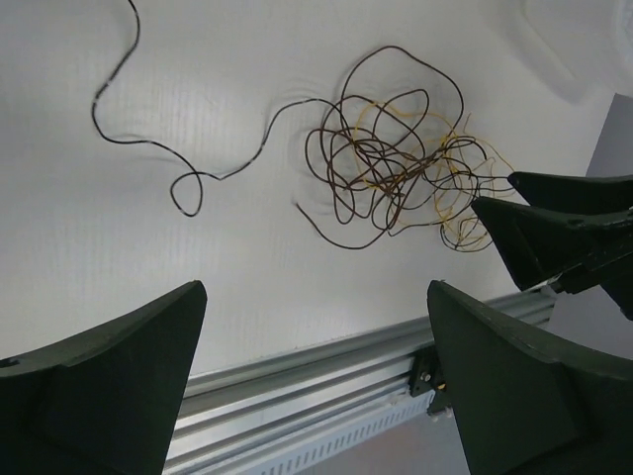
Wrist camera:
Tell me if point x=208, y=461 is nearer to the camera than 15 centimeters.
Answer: Nope.
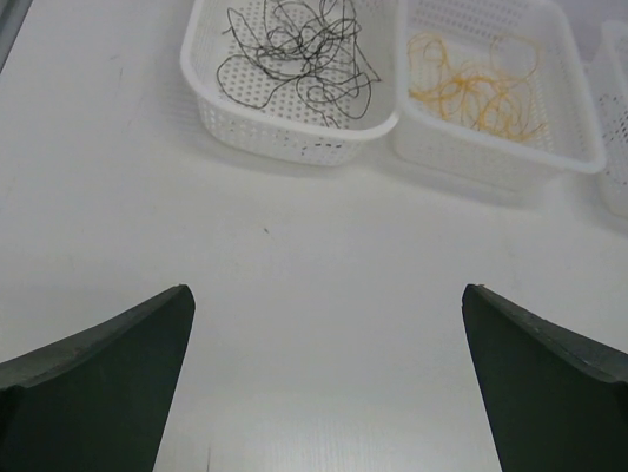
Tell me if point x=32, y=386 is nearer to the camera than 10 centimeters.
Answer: Yep.
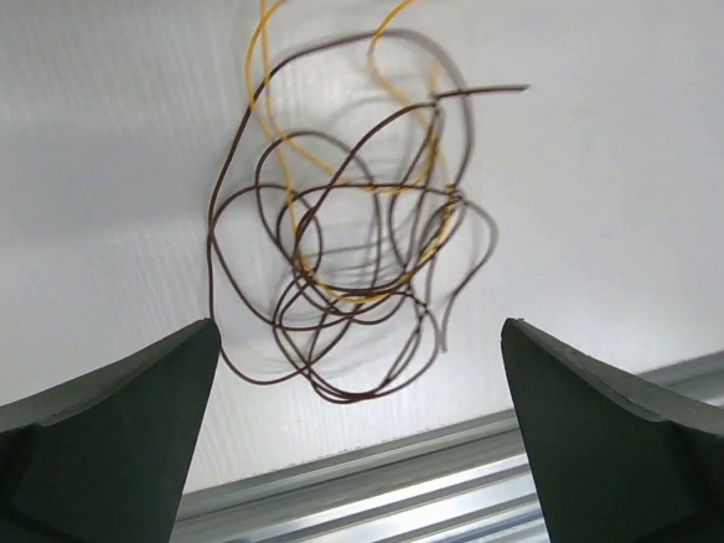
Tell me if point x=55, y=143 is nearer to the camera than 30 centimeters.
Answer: Yep.
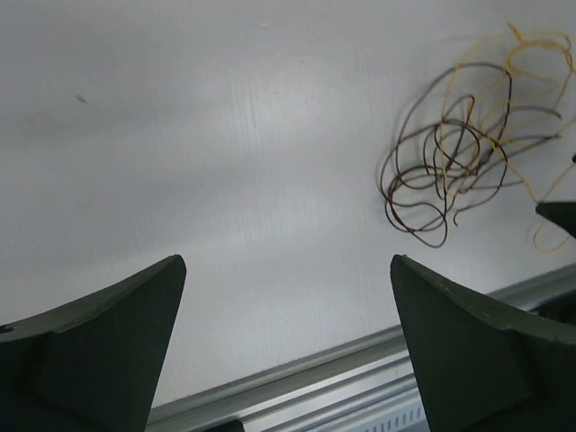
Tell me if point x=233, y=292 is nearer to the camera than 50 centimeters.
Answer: Yep.
